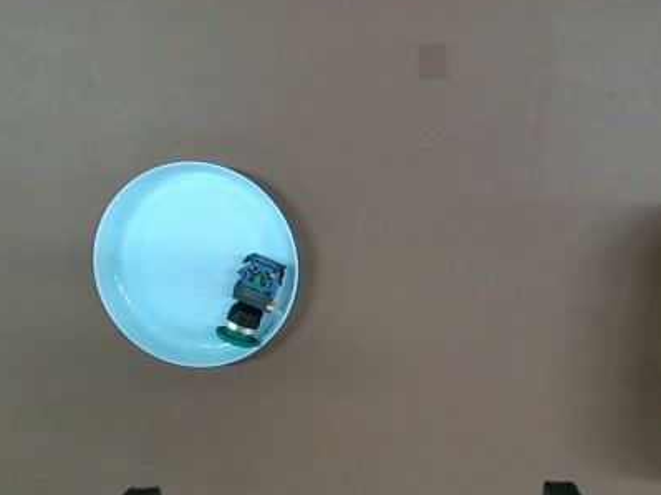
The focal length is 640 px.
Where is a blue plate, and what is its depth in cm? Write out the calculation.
Pixel: (181, 229)
Opposite edges: (93, 264), (297, 264)
Span in pixels = 297 - 93 = 204 px
True span ~ 18.5 cm
Distance from the camera = focal length * true span / span in pixels = 640 * 18.5 / 204 = 58.0 cm
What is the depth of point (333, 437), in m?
0.60
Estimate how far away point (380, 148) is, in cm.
56.7
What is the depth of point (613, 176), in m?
0.56
